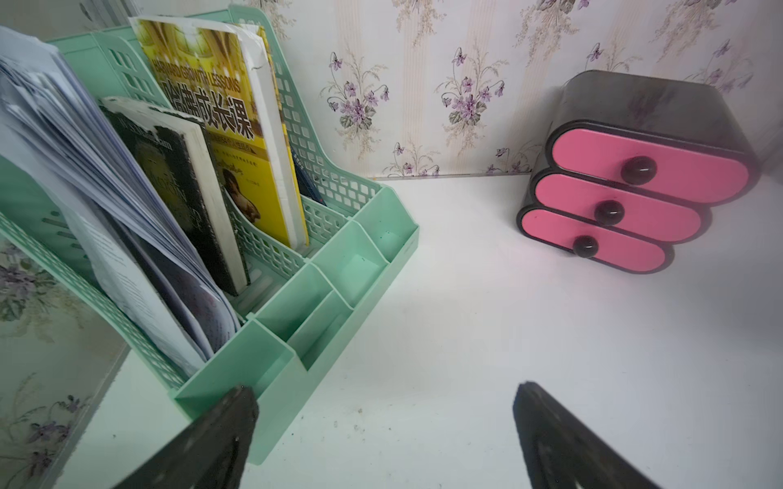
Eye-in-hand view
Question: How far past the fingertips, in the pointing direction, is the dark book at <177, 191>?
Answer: Approximately 23.7 cm

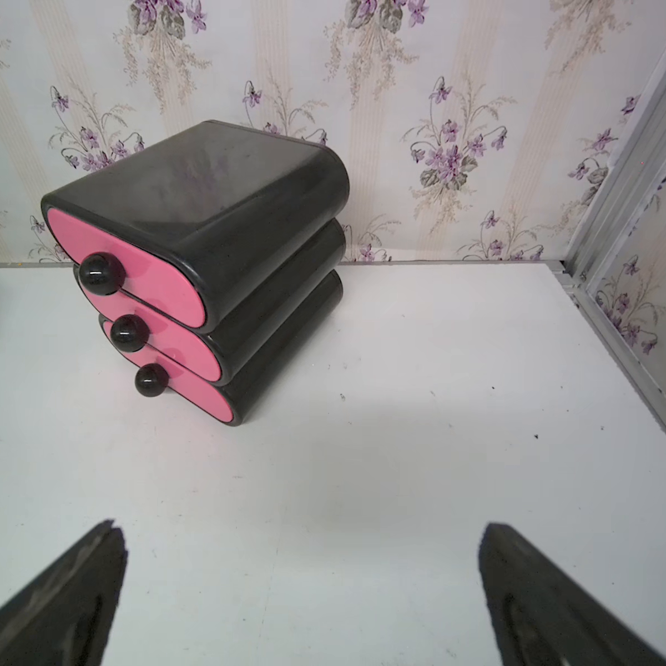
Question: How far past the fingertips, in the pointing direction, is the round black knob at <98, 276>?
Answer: Approximately 18.9 cm

